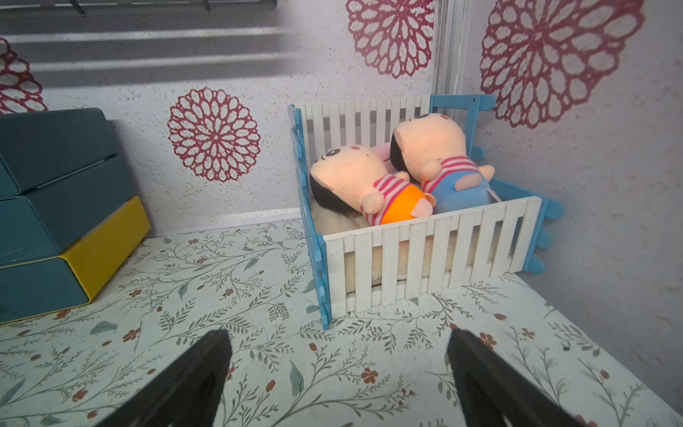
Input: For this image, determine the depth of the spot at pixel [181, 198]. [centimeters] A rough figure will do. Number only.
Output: 51
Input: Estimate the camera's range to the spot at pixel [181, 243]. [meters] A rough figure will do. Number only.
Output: 0.45
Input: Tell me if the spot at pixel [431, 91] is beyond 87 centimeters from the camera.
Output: No
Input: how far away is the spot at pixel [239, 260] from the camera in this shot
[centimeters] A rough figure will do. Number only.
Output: 39
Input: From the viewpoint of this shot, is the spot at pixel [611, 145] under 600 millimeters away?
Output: Yes
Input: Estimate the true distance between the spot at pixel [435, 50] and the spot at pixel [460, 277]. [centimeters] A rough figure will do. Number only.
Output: 42
